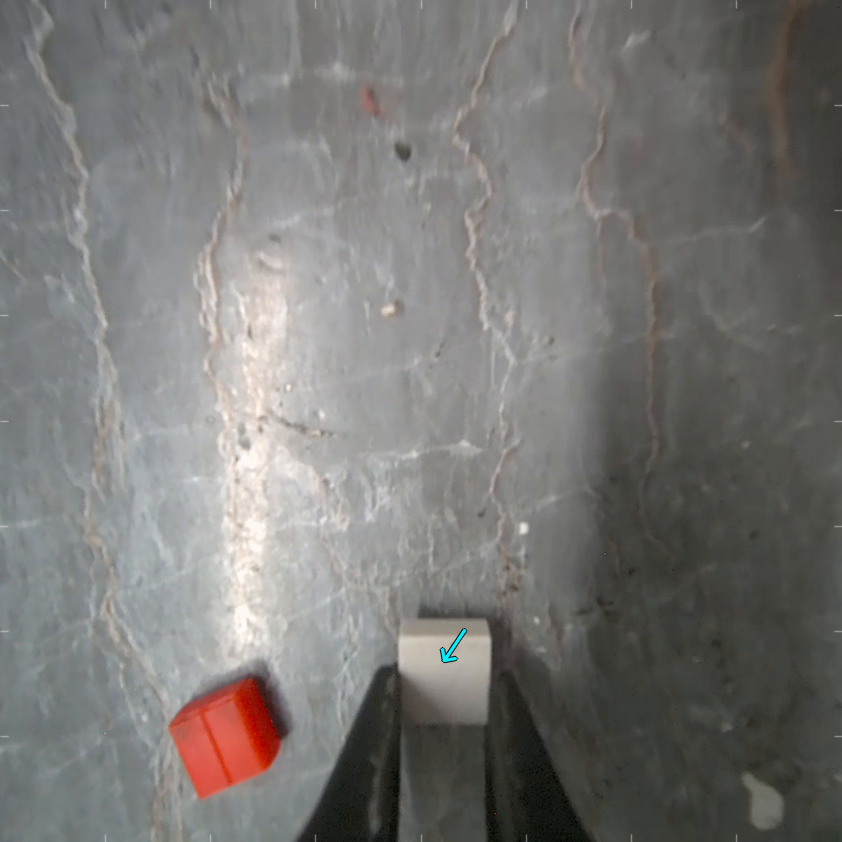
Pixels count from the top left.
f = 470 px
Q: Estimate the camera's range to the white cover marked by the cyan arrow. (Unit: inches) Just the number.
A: 3.6
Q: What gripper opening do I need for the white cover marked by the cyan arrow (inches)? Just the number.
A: 0.7
